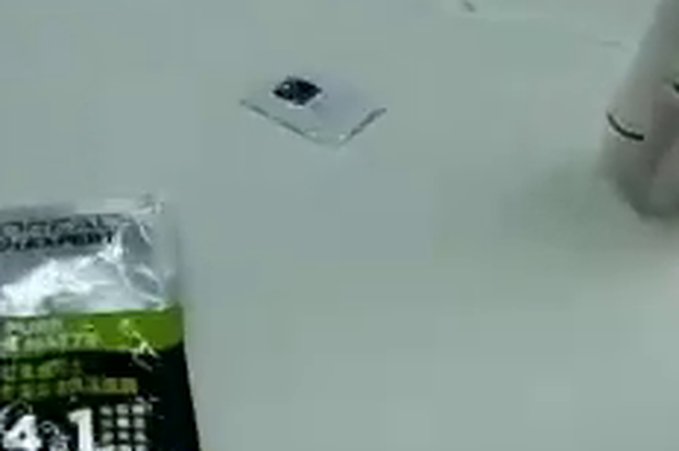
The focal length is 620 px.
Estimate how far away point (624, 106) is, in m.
0.320
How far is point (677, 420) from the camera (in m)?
0.234
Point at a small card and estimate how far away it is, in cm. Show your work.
Location: (308, 103)
Edges: (270, 84), (363, 127)
Size in the image = √((363 − 270)² + (127 − 84)²) = 102 px
Real size ≈ 6.2 cm
Distance = focal length × real size ÷ size in the image = 620 × 6.2 ÷ 102 = 37.7 cm
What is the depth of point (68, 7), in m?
0.408
